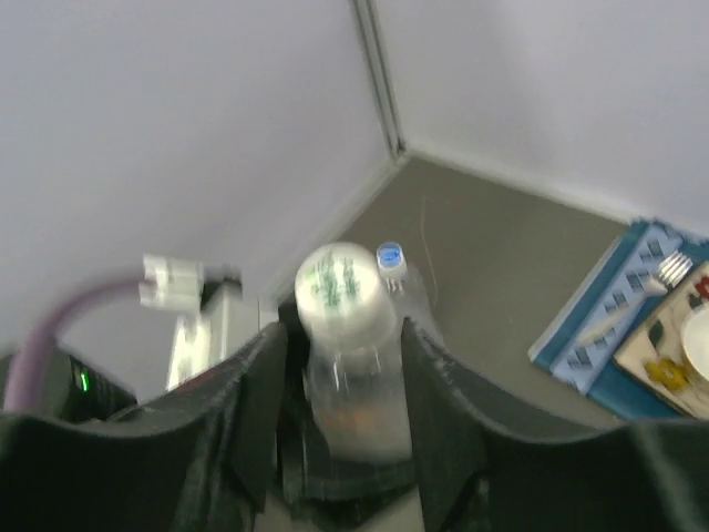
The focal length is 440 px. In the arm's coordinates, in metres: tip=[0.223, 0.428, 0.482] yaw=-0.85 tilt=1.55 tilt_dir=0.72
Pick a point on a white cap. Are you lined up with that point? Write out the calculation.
White cap: pixel (346, 305)
Spot straight below the gripper: (343, 328)
Offset right in the picture ≈ 0.004 m
Offset up in the picture ≈ 0.000 m
Picture right, in the arm's axes = (cos(yaw), sin(yaw)) = (cos(-0.85), sin(-0.85)) = (0.660, -0.751)
Picture up, in the arm's axes = (-sin(yaw), cos(yaw)) = (0.751, 0.660)
Move = offset right × picture right + offset up × picture up = 0.004 × (0.660, -0.751) + 0.000 × (0.751, 0.660) = (0.003, -0.003) m
New position = tip + move = (0.223, 0.428) + (0.003, -0.003) = (0.226, 0.425) m
Distance to move = √(0.003² + (-0.003)²) = 0.004 m
Lined up (within 0.02 m)? 0.004 < 0.02, so yes
